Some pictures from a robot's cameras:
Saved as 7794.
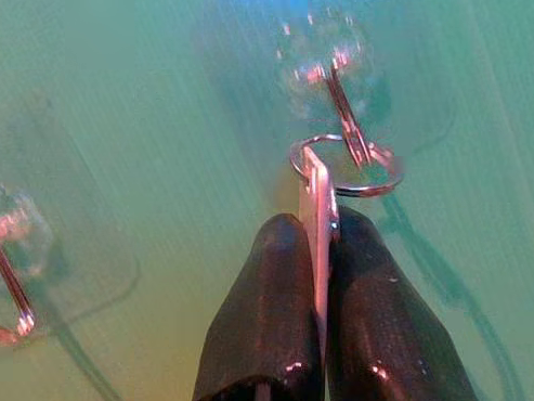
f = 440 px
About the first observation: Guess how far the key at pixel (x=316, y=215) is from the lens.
8.9 cm
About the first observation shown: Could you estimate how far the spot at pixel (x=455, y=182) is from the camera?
11.7 cm
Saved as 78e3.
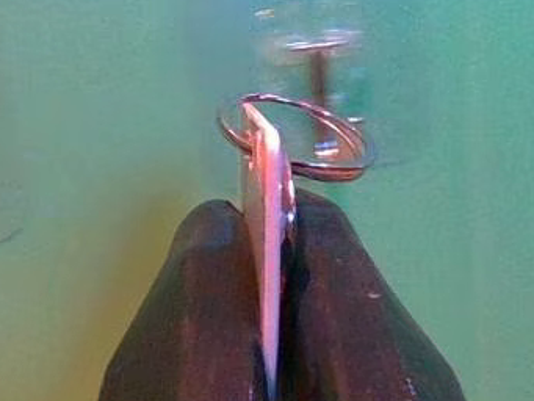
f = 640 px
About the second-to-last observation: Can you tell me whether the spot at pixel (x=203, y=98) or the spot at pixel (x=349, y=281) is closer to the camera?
the spot at pixel (x=349, y=281)
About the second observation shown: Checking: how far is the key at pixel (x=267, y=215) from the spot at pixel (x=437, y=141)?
8.4 cm
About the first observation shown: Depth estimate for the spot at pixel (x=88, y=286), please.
11.5 cm
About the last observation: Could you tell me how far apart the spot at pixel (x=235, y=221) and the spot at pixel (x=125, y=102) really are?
5.1 cm
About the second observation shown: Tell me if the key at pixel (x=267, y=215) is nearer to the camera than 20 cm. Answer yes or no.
yes
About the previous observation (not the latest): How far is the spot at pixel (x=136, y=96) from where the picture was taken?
10.6 cm
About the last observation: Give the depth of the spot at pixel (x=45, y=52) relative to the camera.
12.1 cm
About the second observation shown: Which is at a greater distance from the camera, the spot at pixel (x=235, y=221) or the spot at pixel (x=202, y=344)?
the spot at pixel (x=235, y=221)
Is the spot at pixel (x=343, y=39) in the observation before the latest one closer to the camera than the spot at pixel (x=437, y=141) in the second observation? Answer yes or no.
yes
